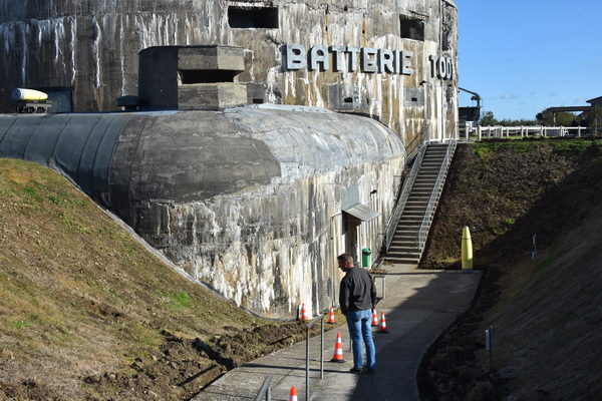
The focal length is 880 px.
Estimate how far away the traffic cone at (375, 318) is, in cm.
1903.1
